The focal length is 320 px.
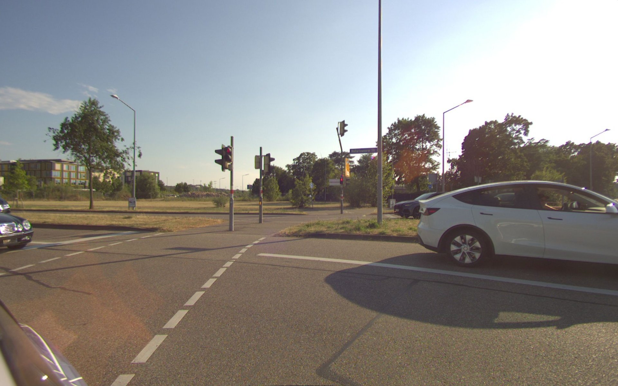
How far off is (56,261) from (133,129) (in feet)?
90.2

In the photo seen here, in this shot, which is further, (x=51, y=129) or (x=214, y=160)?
(x=51, y=129)

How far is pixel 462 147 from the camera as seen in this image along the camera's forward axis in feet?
209

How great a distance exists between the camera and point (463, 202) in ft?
20.8

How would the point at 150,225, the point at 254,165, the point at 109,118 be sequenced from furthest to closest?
the point at 109,118, the point at 254,165, the point at 150,225

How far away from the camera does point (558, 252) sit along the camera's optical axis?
5430 millimetres

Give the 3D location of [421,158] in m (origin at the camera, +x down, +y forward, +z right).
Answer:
(-7.55, 74.29, 27.09)

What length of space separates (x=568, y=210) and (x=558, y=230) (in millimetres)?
353

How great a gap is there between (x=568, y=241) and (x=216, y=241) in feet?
26.8

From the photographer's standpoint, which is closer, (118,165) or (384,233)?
(384,233)

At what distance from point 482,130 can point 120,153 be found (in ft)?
193

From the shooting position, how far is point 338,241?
9.46 meters

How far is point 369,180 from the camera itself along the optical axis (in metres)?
38.4

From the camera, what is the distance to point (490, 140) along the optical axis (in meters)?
56.4

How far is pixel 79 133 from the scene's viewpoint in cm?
2956

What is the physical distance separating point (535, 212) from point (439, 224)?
61.6 inches

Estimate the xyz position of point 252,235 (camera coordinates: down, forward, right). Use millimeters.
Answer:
(1437, 10795, -1746)

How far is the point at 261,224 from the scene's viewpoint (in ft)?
48.2

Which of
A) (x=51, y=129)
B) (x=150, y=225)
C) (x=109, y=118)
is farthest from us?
(x=109, y=118)

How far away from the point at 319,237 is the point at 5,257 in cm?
784

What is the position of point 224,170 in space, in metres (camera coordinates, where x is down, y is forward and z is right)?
(-0.81, 12.39, -3.06)

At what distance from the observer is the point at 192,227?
1313 cm

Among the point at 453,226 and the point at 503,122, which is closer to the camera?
the point at 453,226
